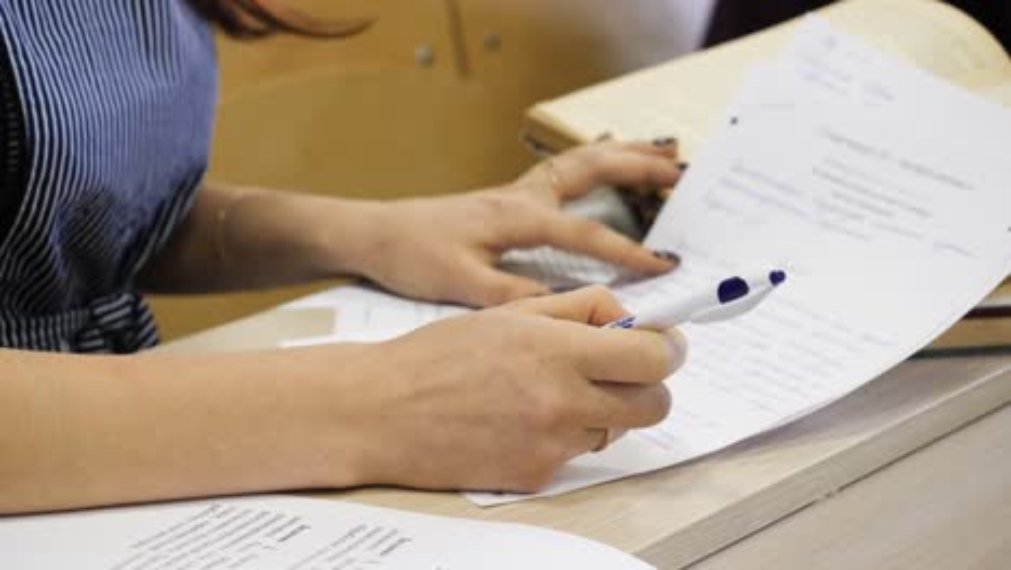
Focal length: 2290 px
- How wide does the blue pen measure? No need to be exact.
- 1 centimeter
